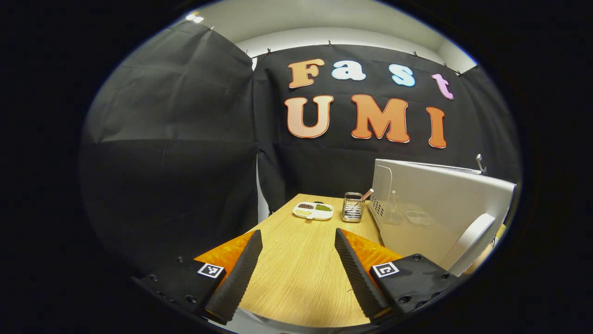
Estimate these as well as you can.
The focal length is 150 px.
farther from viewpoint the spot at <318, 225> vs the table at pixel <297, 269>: spot at <318, 225>
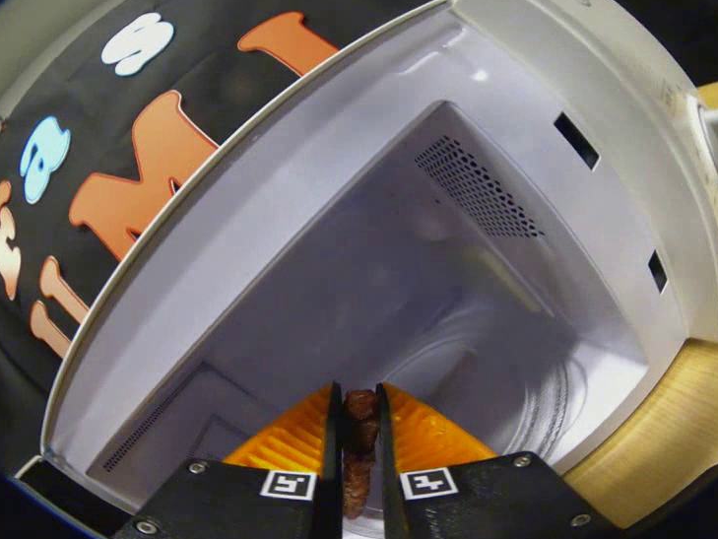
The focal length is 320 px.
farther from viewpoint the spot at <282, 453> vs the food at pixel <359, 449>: food at pixel <359, 449>
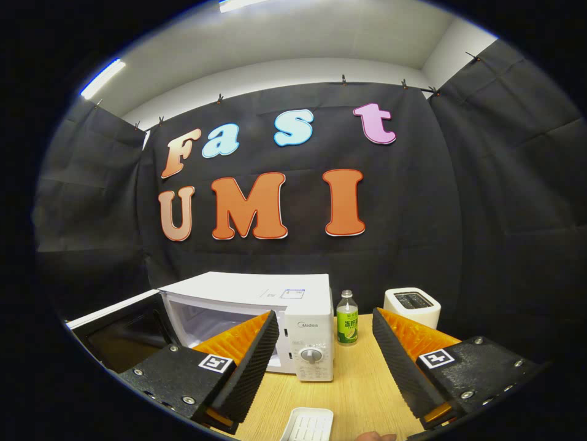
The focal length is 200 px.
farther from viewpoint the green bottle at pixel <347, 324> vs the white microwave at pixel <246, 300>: green bottle
